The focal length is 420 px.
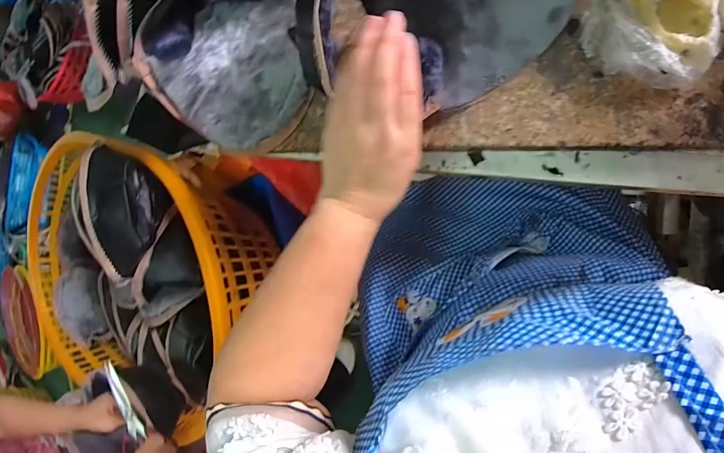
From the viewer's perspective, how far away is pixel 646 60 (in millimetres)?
287

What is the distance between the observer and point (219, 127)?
46.3 cm

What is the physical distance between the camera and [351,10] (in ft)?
1.42

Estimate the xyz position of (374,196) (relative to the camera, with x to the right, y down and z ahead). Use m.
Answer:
(0.009, -0.023, 0.316)

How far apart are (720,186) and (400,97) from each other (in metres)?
0.36

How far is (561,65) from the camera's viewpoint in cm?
34.9

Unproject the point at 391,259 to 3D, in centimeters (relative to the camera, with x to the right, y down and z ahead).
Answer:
(4.0, 4.7, 58.7)

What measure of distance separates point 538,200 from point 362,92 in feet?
1.16

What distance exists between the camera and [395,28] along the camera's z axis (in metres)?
0.26

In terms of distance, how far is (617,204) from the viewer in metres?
0.49

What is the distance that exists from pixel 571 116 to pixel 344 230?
0.24 m

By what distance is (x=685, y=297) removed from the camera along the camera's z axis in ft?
0.66

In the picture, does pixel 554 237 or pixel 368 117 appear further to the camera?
pixel 554 237

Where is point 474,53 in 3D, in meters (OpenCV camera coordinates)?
(0.102, -0.163, 0.357)

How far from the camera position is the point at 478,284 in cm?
45.1

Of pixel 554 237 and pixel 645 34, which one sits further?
pixel 554 237

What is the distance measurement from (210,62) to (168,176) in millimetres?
176

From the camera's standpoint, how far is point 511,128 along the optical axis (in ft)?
1.20

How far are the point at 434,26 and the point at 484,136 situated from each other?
0.12 metres

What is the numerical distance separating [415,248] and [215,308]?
11.18 inches
